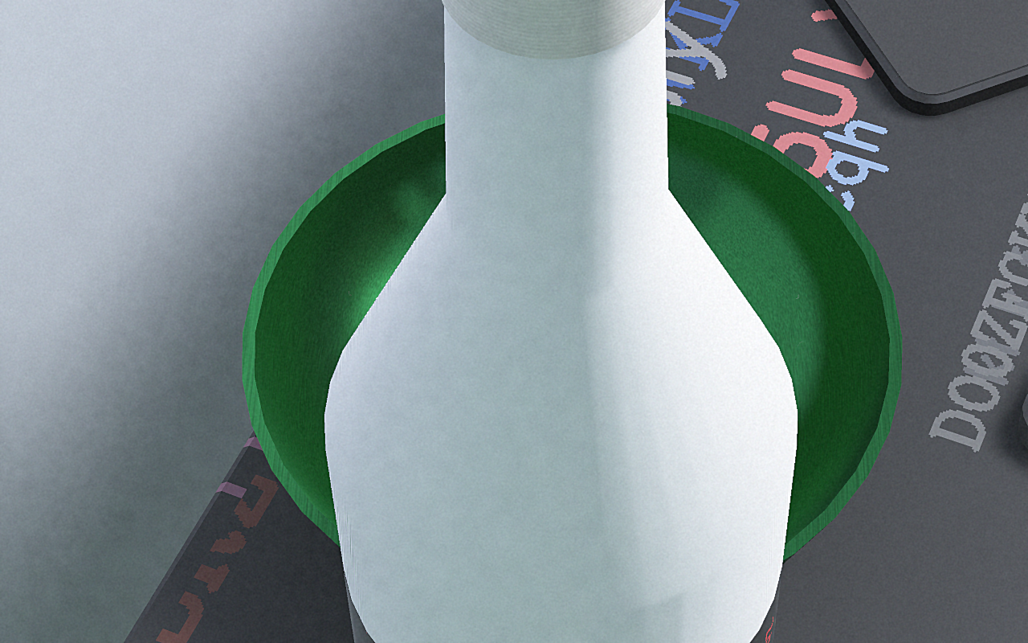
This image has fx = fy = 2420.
<question>Who's closer to the camera, point (x=459, y=53) or point (x=725, y=298)? Format: JSON</question>
<answer>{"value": "point (x=459, y=53)"}</answer>
<question>Depth to point (x=733, y=550), please. Use inches. Format: JSON</question>
<answer>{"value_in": 14.6}</answer>
<question>What's the distance to point (x=844, y=372) from the camera position, in inches? Format: JSON</question>
<answer>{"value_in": 23.3}</answer>
<question>Judging from the image, how far is point (x=448, y=294) from point (x=844, y=372), in inches? Format: JSON</question>
<answer>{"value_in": 10.3}</answer>
<question>Depth to point (x=448, y=294), please. Use inches. Format: JSON</question>
<answer>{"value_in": 13.7}</answer>
<question>What is the direct line distance between point (x=459, y=53) and point (x=733, y=550), in inches? Format: JSON</question>
<answer>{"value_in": 3.9}</answer>
